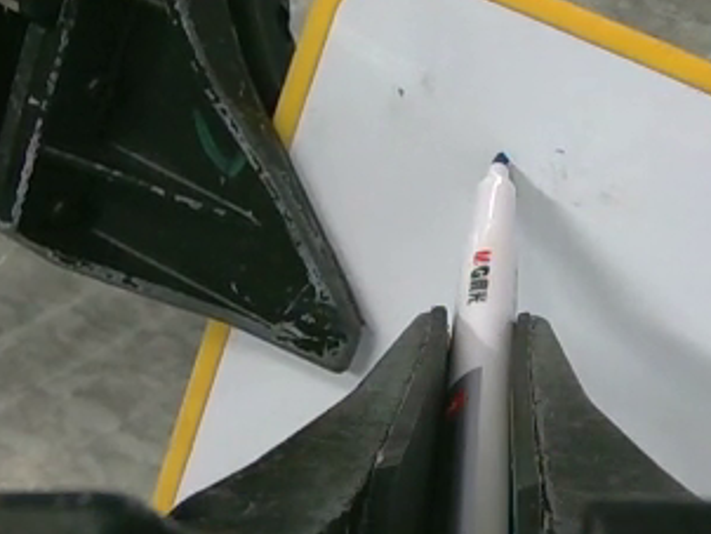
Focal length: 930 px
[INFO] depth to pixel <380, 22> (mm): 198
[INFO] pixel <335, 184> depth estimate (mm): 209
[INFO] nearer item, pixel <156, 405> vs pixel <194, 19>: pixel <194, 19>
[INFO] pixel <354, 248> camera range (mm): 211
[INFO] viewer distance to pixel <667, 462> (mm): 193
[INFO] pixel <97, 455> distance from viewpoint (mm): 453
